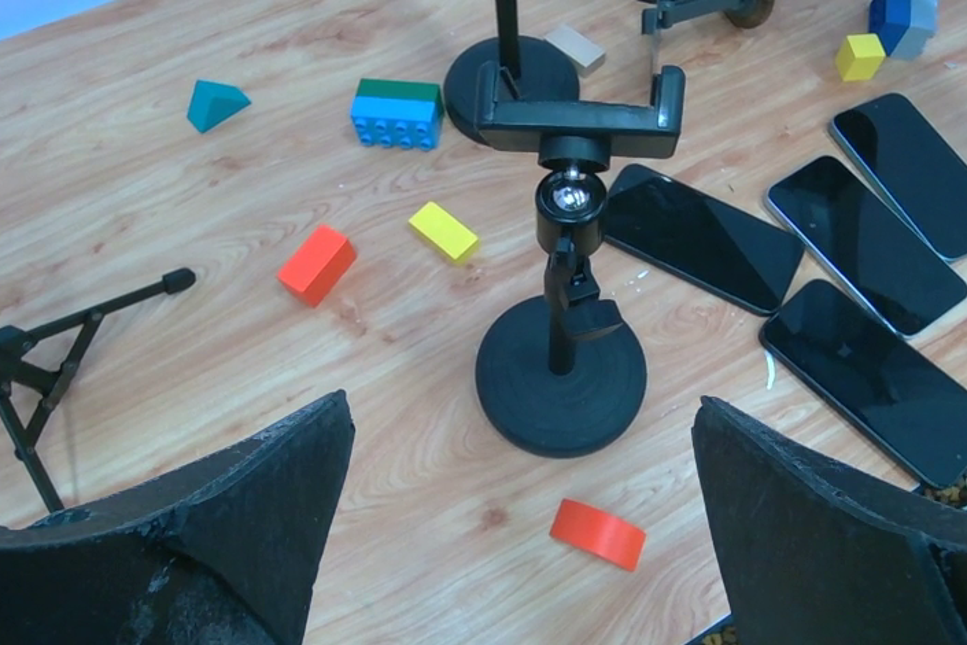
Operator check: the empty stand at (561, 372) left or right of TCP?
For alignment with the empty stand at (561, 372), the direction of travel is right.

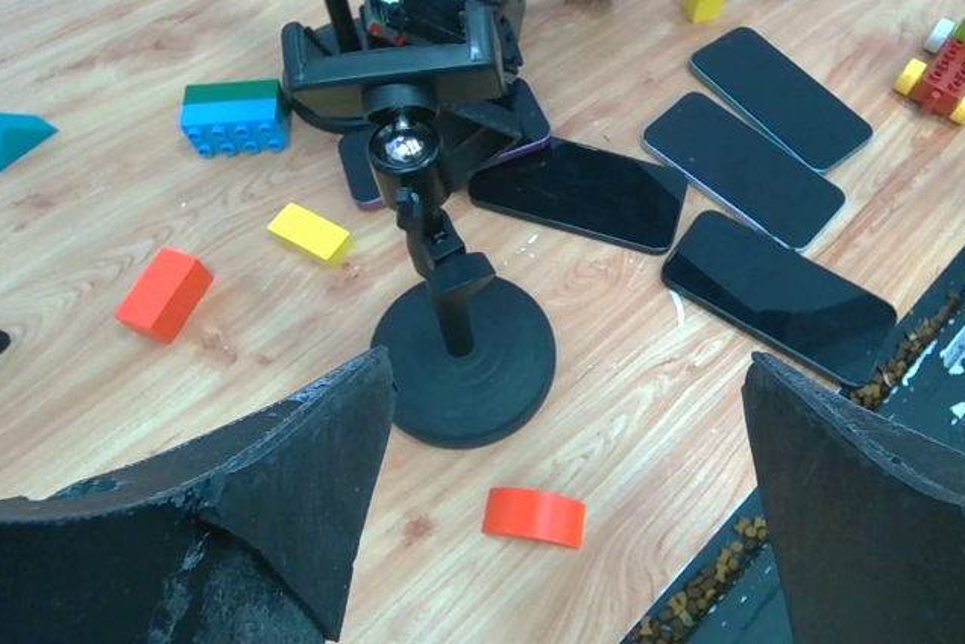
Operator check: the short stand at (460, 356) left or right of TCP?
For alignment with the short stand at (460, 356), the direction of travel is left.

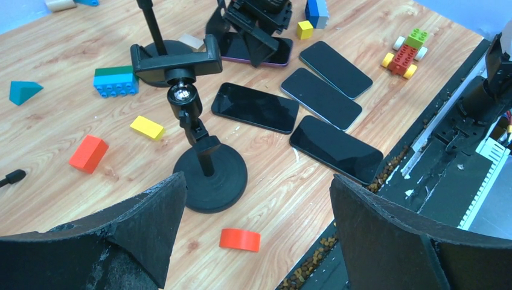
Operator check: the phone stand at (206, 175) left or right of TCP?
For alignment with the phone stand at (206, 175), the direction of travel is left.

